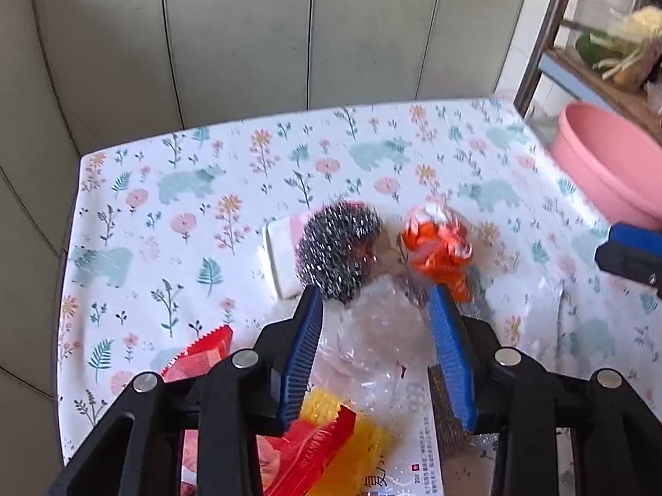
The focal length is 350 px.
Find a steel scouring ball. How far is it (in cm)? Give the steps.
Position in the image: (338, 249)
Opposite edges: (300, 237), (376, 261)
Span in pixels = sqrt((376 - 300)**2 + (261 - 237)**2) = 80 px
Physical span ~ 4.4 cm
Depth = focal length * physical span / span in pixels = 350 * 4.4 / 80 = 19.3 cm
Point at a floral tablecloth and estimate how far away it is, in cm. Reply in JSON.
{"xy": [224, 174], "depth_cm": 28.9}
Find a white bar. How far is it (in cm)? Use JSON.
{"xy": [283, 258], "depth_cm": 21.5}
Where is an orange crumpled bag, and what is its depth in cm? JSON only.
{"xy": [437, 247], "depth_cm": 21.0}
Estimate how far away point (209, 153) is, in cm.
29.9
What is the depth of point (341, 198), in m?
0.291
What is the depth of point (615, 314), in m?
0.242
